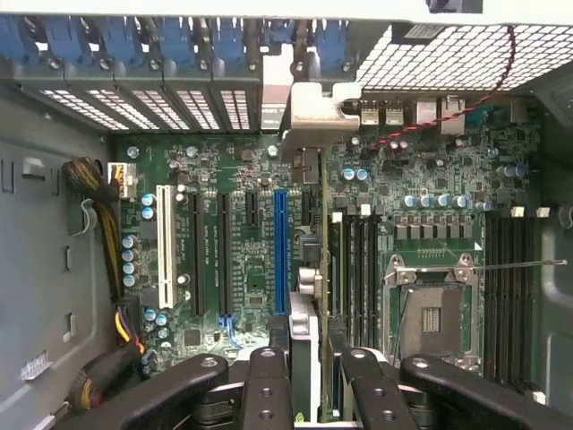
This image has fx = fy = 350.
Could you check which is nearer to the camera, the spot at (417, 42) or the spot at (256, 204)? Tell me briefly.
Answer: The spot at (417, 42) is in front.
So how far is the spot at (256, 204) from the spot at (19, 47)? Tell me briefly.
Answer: roughly 0.153 meters
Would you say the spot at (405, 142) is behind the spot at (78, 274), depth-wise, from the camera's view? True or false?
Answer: True.
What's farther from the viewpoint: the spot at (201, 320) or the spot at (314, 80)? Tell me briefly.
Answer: The spot at (201, 320).
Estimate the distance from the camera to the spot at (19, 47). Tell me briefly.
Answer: Roughly 0.132 meters from the viewpoint.
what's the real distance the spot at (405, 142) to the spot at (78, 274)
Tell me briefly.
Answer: That's roughly 0.232 meters.
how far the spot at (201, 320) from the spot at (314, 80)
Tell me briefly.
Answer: I'd say 0.186 meters.
